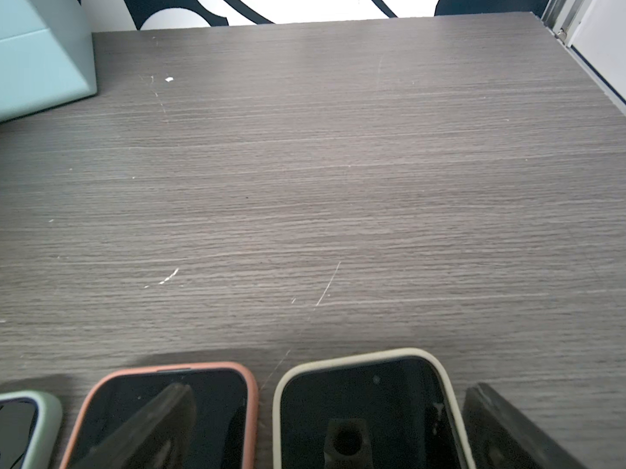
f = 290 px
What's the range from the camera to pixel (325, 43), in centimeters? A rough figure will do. 33 cm
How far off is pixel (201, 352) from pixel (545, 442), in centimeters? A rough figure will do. 14 cm
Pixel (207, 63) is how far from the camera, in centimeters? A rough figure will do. 32 cm
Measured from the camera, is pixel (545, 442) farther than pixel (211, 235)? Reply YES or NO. NO
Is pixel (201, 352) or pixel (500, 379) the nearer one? pixel (500, 379)
